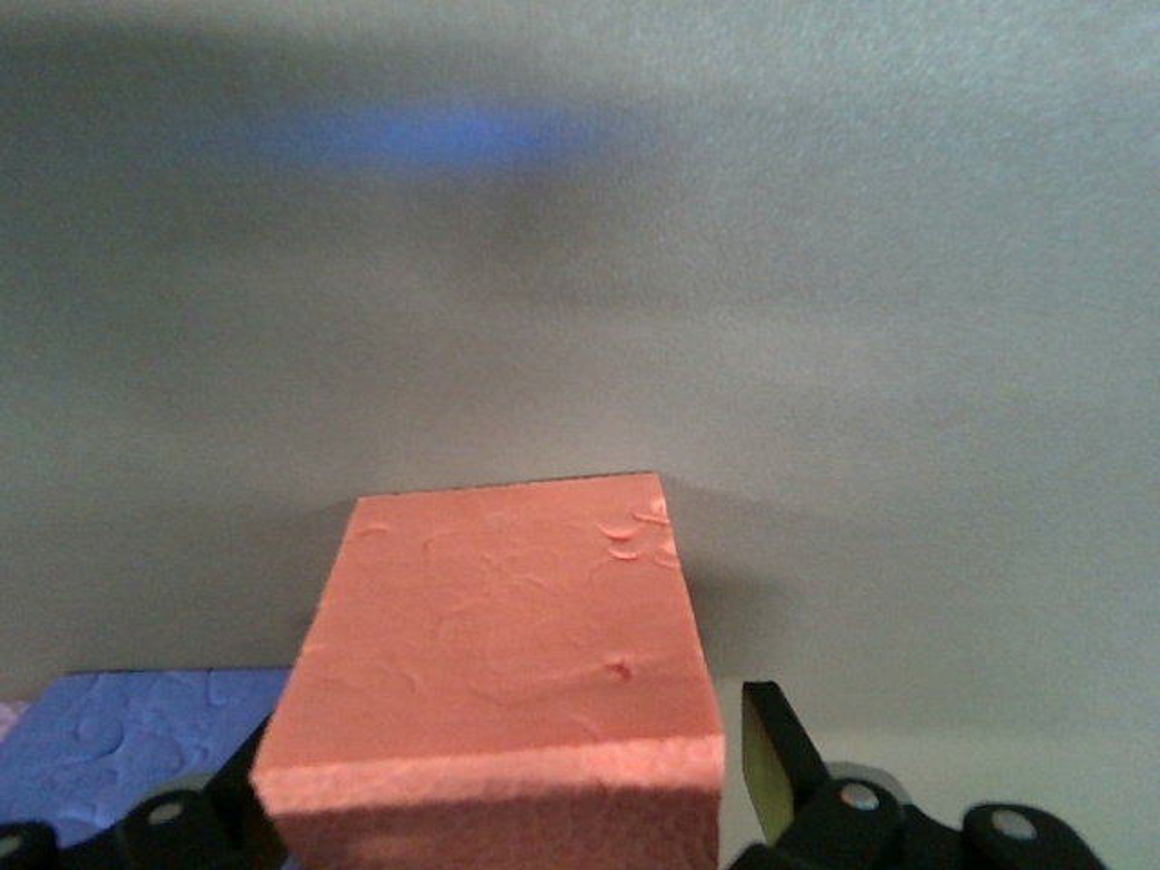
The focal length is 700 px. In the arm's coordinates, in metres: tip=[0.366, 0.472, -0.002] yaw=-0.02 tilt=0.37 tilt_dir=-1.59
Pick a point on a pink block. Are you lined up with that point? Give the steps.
Pink block: pixel (497, 705)
Where the gripper would land: (538, 688)
Error right in the picture ≈ -0.001 m
Error up in the picture ≈ 0.056 m, ignoring height (the point only appears below the landing spot because of the viewpoint)
Picture right, in the arm's axes = (cos(yaw), sin(yaw)) = (cos(-0.02), sin(-0.02)) = (1.000, -0.020)
Picture up, in the arm's axes = (-sin(yaw), cos(yaw)) = (0.020, 1.000)
Move = error right × picture right + error up × picture up = -0.001 × (1.000, -0.020) + 0.056 × (0.020, 1.000) = (0.000, 0.056) m
Goal = tip + move = (0.366, 0.472) + (0.000, 0.056) = (0.366, 0.528) m
Distance to move = √(0.000² + 0.056²) = 0.056 m
Lined up (within 0.02 m)? 0.056 ≥ 0.02, so no
